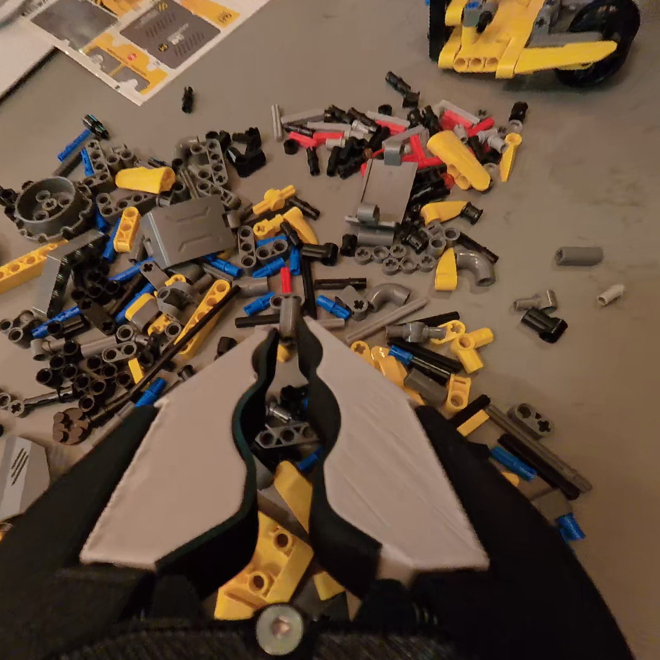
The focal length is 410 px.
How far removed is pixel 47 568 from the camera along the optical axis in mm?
54

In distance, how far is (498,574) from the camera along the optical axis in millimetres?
62

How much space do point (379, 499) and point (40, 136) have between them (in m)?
0.278

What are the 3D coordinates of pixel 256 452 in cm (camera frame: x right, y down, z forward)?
(-3.0, 4.9, 15.3)

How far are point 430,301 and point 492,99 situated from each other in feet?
0.419

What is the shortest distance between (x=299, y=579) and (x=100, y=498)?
0.304ft

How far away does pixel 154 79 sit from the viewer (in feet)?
0.823

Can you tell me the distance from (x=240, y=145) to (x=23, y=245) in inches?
4.93

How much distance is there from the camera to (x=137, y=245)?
7.60 inches

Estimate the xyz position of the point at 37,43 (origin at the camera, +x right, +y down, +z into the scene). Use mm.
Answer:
(-189, -180, 261)

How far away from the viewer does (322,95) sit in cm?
24.6

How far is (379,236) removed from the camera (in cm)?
19.6

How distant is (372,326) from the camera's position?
17.9 centimetres

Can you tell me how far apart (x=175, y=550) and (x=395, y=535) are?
0.036 m

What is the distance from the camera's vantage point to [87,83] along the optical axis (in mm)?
250

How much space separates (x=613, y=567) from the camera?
146 mm

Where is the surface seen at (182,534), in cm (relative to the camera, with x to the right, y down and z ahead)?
(-2.5, 3.4, 6.2)
